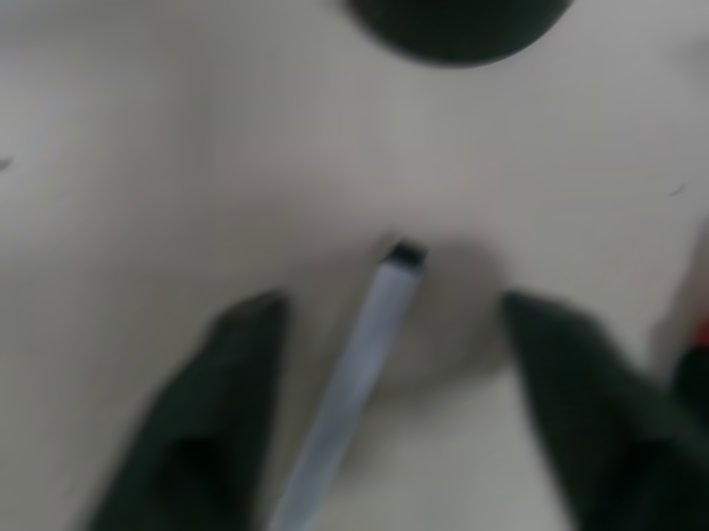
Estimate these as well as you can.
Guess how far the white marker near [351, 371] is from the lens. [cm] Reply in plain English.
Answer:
The camera depth at the white marker near [351, 371] is 9.7 cm.
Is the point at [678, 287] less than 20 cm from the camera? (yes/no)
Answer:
yes
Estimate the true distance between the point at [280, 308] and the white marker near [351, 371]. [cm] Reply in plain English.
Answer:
The estimated distance from the white marker near [351, 371] to the point at [280, 308] is 2.1 cm.
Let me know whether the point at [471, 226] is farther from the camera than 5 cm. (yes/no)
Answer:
yes
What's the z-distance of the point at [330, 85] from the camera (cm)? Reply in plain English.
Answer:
The z-distance from the camera to the point at [330, 85] is 10.6 cm.
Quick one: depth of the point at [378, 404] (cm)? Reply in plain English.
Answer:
The camera depth at the point at [378, 404] is 9.8 cm.
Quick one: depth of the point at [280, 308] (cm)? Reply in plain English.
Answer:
The depth of the point at [280, 308] is 9.7 cm.
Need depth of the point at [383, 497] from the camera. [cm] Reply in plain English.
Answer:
The point at [383, 497] sits 9.4 cm from the camera.
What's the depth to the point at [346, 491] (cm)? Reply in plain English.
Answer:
From the viewpoint of this photo, the point at [346, 491] is 9.5 cm away.
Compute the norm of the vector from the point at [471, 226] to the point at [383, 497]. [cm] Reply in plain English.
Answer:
Going straight from the point at [471, 226] to the point at [383, 497] covers 6.4 cm.
